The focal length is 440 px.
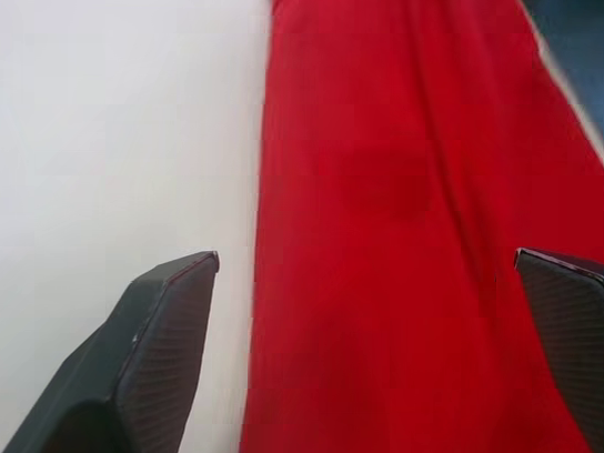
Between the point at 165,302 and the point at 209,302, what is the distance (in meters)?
0.025

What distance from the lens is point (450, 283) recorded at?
0.157 metres

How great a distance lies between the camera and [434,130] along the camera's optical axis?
21.0 cm

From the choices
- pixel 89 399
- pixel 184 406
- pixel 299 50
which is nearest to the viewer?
pixel 89 399

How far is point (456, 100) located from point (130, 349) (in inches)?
8.15

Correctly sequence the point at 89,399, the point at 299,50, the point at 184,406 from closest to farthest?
the point at 89,399
the point at 184,406
the point at 299,50

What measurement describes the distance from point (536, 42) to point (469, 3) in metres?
0.049

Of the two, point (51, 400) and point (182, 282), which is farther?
point (182, 282)

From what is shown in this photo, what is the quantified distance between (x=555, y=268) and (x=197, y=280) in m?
0.070

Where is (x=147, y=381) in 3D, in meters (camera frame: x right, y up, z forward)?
(-0.022, -0.022, 0.064)

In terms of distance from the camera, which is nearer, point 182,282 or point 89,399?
point 89,399

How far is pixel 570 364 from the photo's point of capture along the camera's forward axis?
77 millimetres

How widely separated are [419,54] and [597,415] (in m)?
0.216

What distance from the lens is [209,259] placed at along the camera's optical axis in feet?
0.310

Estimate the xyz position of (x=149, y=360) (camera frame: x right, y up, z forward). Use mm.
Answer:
(-22, -19, 64)

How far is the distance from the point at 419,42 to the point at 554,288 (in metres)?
0.206

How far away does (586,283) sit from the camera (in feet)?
0.232

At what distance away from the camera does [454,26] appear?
0.254 metres

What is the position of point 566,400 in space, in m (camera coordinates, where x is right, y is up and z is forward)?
(0.050, -0.033, 0.079)

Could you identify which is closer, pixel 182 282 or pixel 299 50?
pixel 182 282

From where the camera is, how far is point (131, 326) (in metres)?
0.065

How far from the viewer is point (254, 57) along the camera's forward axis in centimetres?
22.5

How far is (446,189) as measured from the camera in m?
0.183
